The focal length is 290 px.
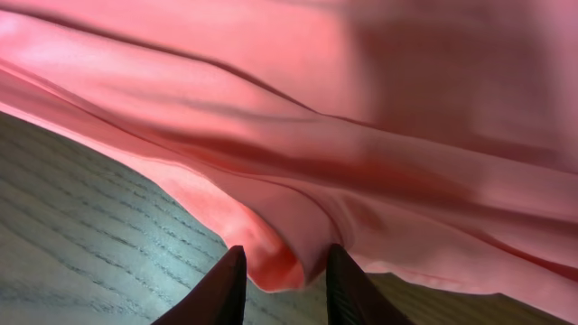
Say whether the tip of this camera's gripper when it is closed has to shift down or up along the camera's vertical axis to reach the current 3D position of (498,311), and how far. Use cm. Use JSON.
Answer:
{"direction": "down", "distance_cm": 3.9}

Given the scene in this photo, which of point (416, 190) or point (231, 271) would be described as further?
point (416, 190)

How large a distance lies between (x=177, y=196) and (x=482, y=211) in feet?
0.459

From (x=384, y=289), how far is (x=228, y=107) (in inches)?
4.43

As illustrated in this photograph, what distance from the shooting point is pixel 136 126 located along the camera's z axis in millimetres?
129

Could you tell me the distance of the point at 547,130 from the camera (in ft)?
0.450

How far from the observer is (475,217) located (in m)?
0.134

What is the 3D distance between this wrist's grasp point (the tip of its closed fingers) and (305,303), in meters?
0.055

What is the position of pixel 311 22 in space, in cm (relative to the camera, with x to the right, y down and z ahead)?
(1.1, -6.4, 13.4)

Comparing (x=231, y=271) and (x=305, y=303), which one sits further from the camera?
(x=305, y=303)

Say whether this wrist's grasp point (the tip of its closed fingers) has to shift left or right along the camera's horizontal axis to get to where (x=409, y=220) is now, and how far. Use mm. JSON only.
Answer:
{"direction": "right", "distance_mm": 55}

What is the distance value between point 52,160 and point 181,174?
6.2 centimetres

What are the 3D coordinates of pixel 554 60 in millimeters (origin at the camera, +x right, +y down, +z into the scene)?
(127, -48, 137)

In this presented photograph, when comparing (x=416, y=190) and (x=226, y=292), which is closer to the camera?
(x=226, y=292)

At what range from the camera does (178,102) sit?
13.0cm

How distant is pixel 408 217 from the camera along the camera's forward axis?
130 millimetres

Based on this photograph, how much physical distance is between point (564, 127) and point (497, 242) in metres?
0.063

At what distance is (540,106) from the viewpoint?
137 mm

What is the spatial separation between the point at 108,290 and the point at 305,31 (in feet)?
0.490

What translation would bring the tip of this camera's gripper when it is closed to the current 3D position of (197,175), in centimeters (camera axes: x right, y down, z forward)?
(-3.7, -2.9, 2.8)

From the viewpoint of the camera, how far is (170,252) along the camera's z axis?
0.441 ft

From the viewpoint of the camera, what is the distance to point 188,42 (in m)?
0.133

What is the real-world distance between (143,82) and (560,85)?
0.193 m

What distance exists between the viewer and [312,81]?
0.441 feet

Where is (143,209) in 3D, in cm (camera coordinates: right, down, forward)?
(-6.6, 2.2, 13.4)
